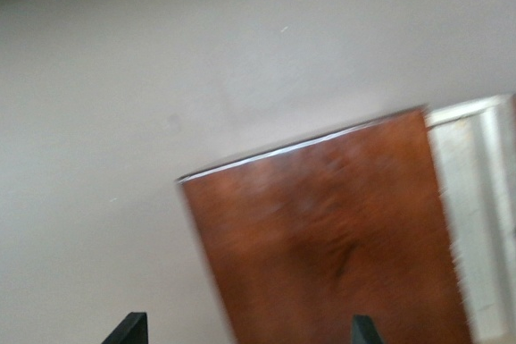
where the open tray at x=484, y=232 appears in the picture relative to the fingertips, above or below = above
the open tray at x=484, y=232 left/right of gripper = right
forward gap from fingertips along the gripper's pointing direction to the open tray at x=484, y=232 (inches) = 11.1
